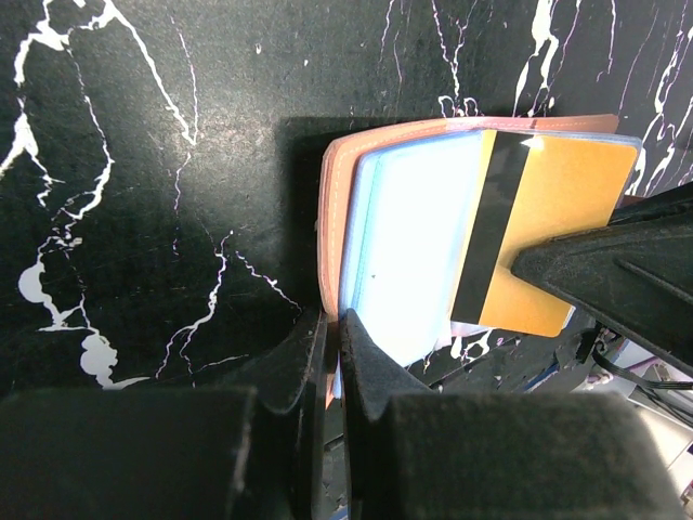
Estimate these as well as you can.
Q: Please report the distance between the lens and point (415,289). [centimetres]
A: Approximately 16.1 centimetres.
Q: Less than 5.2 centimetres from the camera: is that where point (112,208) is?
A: No.
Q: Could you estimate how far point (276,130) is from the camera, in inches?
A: Approximately 4.4 inches.
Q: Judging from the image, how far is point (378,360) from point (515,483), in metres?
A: Approximately 0.067 metres.
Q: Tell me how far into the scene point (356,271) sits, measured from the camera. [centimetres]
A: Approximately 13.6 centimetres.
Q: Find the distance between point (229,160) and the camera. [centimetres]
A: Approximately 10.7 centimetres.
